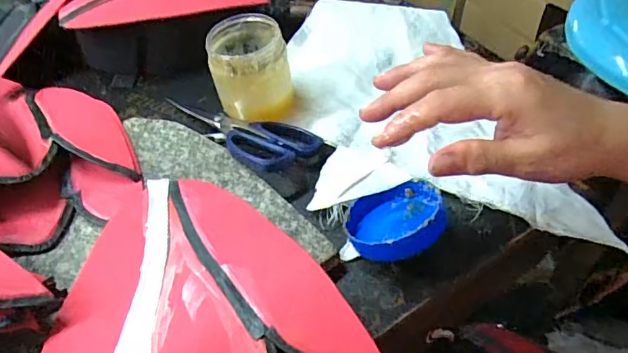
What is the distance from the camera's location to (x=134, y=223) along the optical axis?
390mm

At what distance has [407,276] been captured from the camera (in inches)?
14.67

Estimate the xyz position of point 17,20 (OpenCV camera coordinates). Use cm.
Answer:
(-42.2, -22.1, 68.7)

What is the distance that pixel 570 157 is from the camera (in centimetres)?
27.8

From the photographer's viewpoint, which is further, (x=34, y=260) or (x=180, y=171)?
(x=180, y=171)

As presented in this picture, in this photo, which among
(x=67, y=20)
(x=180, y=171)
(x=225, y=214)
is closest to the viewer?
(x=225, y=214)

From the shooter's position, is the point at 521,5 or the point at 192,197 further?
the point at 521,5

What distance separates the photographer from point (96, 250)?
1.243ft

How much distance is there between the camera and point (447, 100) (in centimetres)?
28.4

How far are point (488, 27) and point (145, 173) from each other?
78.2cm

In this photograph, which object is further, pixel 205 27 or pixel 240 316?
pixel 205 27

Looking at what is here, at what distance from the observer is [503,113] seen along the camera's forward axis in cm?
27.8

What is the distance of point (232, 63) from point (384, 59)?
0.18 m

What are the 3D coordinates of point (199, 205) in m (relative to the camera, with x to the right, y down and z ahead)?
(-0.094, 0.024, 0.400)

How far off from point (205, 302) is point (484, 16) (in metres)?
0.84

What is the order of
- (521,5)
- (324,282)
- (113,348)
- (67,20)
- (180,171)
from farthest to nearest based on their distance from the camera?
(521,5) > (67,20) > (180,171) > (324,282) > (113,348)

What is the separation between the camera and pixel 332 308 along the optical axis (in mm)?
341

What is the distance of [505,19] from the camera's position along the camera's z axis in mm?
947

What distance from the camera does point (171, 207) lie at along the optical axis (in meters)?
0.40

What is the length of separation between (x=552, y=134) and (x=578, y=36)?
50.3cm

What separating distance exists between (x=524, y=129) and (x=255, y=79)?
254 mm

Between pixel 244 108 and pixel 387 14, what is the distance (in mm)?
214

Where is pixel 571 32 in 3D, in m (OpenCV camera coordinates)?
(0.352, -0.197, 0.710)
